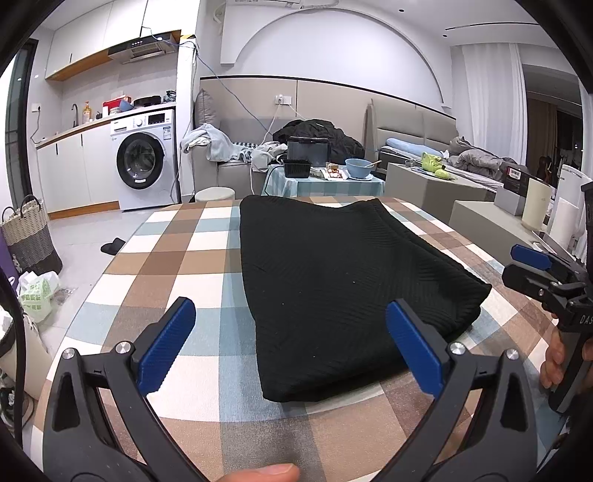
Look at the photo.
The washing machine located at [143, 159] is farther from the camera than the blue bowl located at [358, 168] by 1.7ft.
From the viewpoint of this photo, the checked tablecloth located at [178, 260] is 1.1ft away.
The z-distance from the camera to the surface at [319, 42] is 7.5ft.
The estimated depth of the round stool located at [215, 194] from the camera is 5.8ft.
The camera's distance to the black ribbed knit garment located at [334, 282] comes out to 0.9ft.
